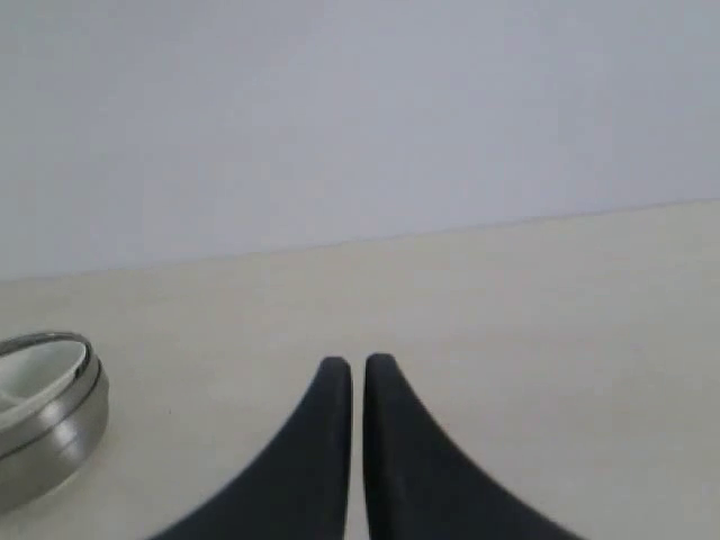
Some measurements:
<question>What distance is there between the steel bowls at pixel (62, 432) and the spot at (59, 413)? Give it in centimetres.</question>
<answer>1.5cm</answer>
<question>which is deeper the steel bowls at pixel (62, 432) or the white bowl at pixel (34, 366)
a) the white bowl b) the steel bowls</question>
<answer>a</answer>
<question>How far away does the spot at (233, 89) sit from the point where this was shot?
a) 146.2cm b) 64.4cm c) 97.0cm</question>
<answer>b</answer>
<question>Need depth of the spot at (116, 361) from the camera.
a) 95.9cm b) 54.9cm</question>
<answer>b</answer>
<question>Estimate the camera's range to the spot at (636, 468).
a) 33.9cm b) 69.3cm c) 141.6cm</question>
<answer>a</answer>
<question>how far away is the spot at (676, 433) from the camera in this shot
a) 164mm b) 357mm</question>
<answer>b</answer>
